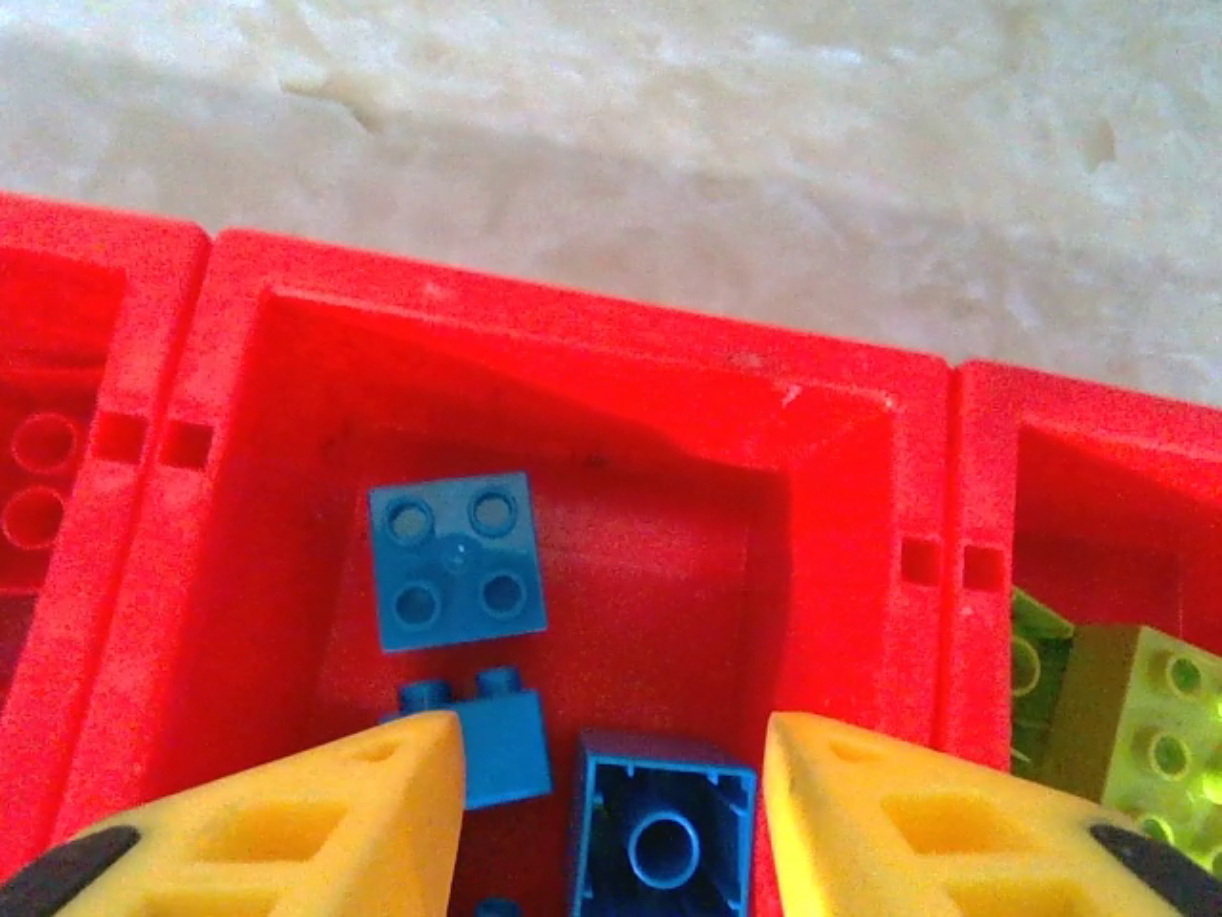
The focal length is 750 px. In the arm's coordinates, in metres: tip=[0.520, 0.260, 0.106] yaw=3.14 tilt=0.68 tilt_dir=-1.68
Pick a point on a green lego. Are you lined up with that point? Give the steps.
Green lego: at (1135, 740)
Going straight down, the gripper lands at: (582, 696)
Offset right in the picture ≈ 0.108 m
Offset up in the picture ≈ -0.008 m
Picture right, in the arm's axes = (cos(yaw), sin(yaw)) = (cos(3.14), sin(3.14)) = (-1.000, 0.002)
Picture up, in the arm's axes = (-sin(yaw), cos(yaw)) = (-0.002, -1.000)
Move = offset right × picture right + offset up × picture up = 0.108 × (-1.000, 0.002) + (-0.008) × (-0.002, -1.000) = (-0.108, 0.008) m
Goal = tip + move = (0.520, 0.260) + (-0.108, 0.008) = (0.412, 0.268) m
Distance to move = √((-0.108)² + 0.008²) = 0.108 m
Lined up (within 0.02 m)? 0.108 ≥ 0.02, so no
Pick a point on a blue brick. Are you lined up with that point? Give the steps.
Blue brick: at (503, 717)
Going straight down, the gripper lands at: (582, 696)
Offset right in the picture ≈ -0.017 m
Offset up in the picture ≈ -0.002 m
Picture right, in the arm's axes = (cos(yaw), sin(yaw)) = (cos(3.14), sin(3.14)) = (-1.000, 0.002)
Picture up, in the arm's axes = (-sin(yaw), cos(yaw)) = (-0.002, -1.000)
Move = offset right × picture right + offset up × picture up = -0.017 × (-1.000, 0.002) + (-0.002) × (-0.002, -1.000) = (0.017, 0.002) m
Goal = tip + move = (0.520, 0.260) + (0.017, 0.002) = (0.537, 0.262) m
Distance to move = √(0.017² + 0.002²) = 0.017 m
Lined up (within 0.02 m)? 0.017 < 0.02, so yes
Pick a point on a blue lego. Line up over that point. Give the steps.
Blue lego: at (455, 554)
Going straight down, the gripper lands at: (582, 696)
Offset right in the picture ≈ -0.027 m
Offset up in the picture ≈ 0.029 m
Picture right, in the arm's axes = (cos(yaw), sin(yaw)) = (cos(3.14), sin(3.14)) = (-1.000, 0.002)
Picture up, in the arm's axes = (-sin(yaw), cos(yaw)) = (-0.002, -1.000)
Move = offset right × picture right + offset up × picture up = -0.027 × (-1.000, 0.002) + 0.029 × (-0.002, -1.000) = (0.027, -0.029) m
Goal = tip + move = (0.520, 0.260) + (0.027, -0.029) = (0.547, 0.231) m
Distance to move = √(0.027² + (-0.029)²) = 0.040 m
Lined up before the move (within 0.02 m)? 0.040 ≥ 0.02, so no
